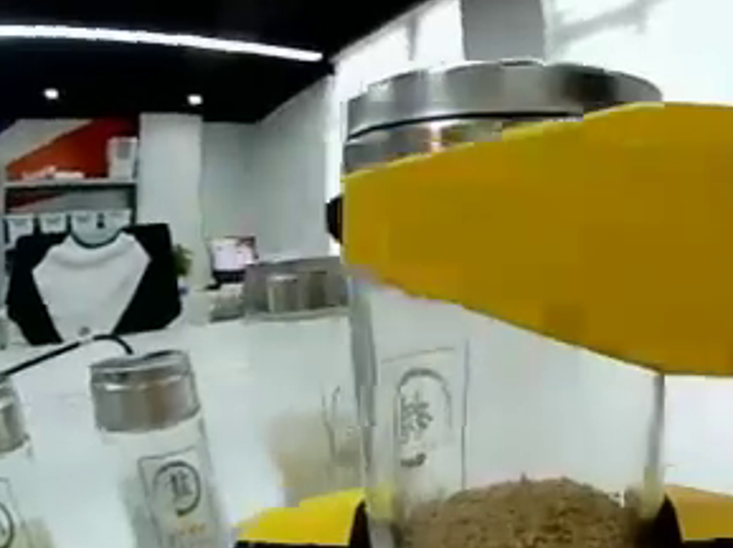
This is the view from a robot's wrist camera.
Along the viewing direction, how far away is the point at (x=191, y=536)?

about 0.177 m

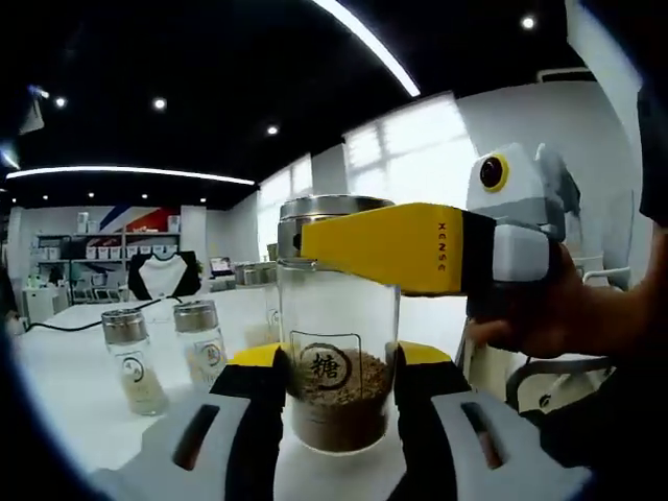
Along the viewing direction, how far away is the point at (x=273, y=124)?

about 2.769 m

